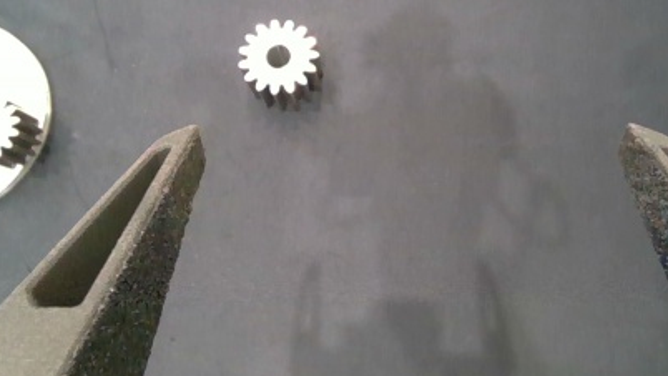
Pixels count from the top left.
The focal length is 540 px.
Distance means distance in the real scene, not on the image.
Operator: Find the distance between point 449,240 and point 163,77.
Robot: 223 mm.
Operator: Range to point 143,84?
Robot: 376 mm.
Operator: From point 157,152, how far is point 273,180?
Robot: 245 mm.
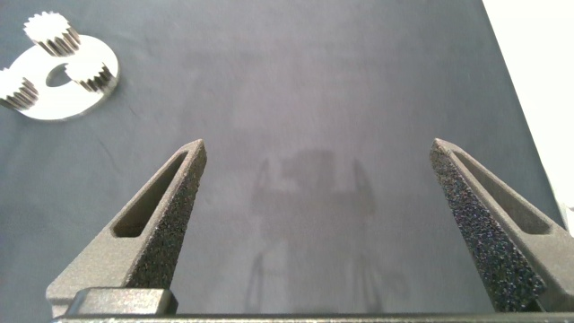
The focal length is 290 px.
Operator: Find the distance between point 509,168 and point 443,265.
Robot: 144 mm.
Operator: Range to point 509,168?
Robot: 331 mm.
Operator: From point 487,97, how far is point 105,284?
Robot: 441 mm.
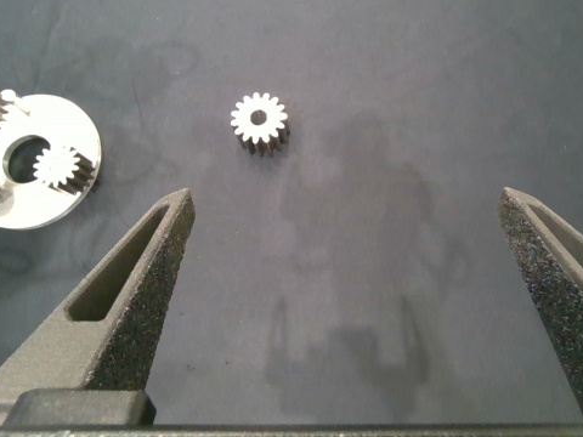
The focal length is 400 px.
Operator: Find the distance between point 55,37 and point 320,189.
Robot: 340 mm.
Operator: Range to point 448,350?
Robot: 323 mm.
Operator: From point 448,350, how far is point 294,168?
Robot: 210 mm.
